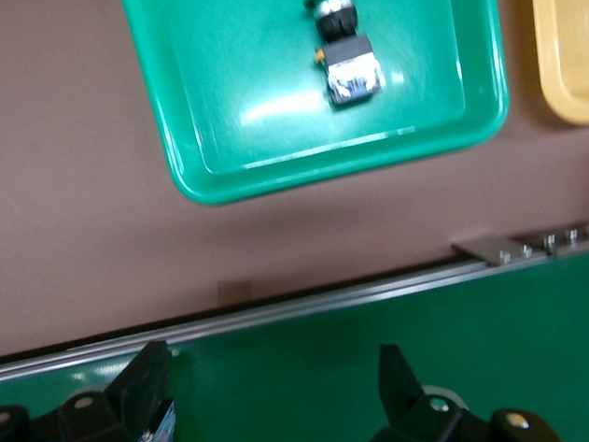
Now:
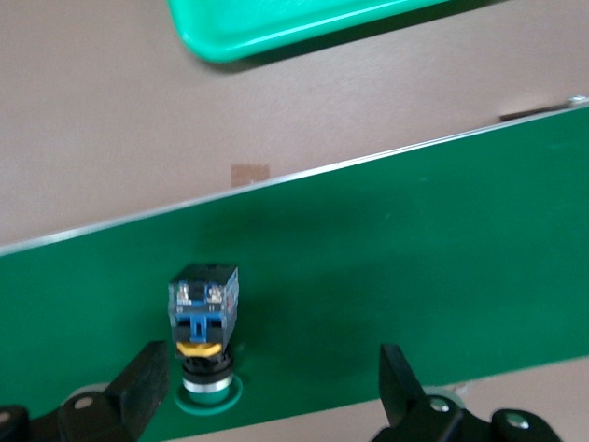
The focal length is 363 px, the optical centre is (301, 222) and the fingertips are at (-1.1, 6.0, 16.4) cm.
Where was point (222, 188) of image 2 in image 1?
[209, 300]
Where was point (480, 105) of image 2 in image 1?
[436, 234]
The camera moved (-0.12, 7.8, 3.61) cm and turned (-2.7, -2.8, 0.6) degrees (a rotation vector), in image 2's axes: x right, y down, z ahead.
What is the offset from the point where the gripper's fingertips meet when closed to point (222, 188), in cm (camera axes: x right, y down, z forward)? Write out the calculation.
Same point in image 1: (209, 300)
Lens distortion: small
Corrected for the turn = (209, 300) rotated by (2.7, 2.8, -0.6) degrees = (229, 282)
Disparity in y = 282 - 188 = 94 px
Pixels from centre = 282 - 222 = 60 px
Depth = (focal length * move down - pixels from centre * move ahead) / disparity = (363 * 7.8 - 60 * 3.61) / 94 = (2831.4 - 216.6) / 94 = 2614.8 / 94 = 27.8 cm
Right of the camera = (x - centre x) * depth / focal length = (222 - 301) * 27.8 / 363 = -6.1 cm
Down from the camera = (y - centre y) * depth / focal length = (188 - 222) * 27.8 / 363 = -2.6 cm
From the fingertips = (right, down, depth) - fingertips = (-6.1, -2.6, 27.8) - (-1.1, 6.0, 16.4) = (-5.0, -8.6, 11.4) cm
Would closing now pinch that exact spot? no
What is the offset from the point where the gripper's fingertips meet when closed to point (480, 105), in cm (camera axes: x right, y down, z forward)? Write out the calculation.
Same point in image 1: (436, 234)
Lens distortion: small
Corrected for the turn = (436, 234) rotated by (2.7, 2.8, -0.6) degrees = (457, 215)
Disparity in y = 215 - 105 = 110 px
Pixels from centre = 215 - 222 = -7 px
Depth = (focal length * move down - pixels from centre * move ahead) / disparity = (363 * 7.8 - (-7) * 3.61) / 110 = (2831.4 - (-25.27)) / 110 = 2856.67 / 110 = 26.0 cm
Right of the camera ~ 13.0 cm
Down from the camera ~ -8.5 cm
From the fingertips = (right, down, depth) - fingertips = (13.0, -8.5, 26.0) - (-1.1, 6.0, 16.4) = (14.1, -14.5, 9.6) cm
Would closing now pinch that exact spot? no
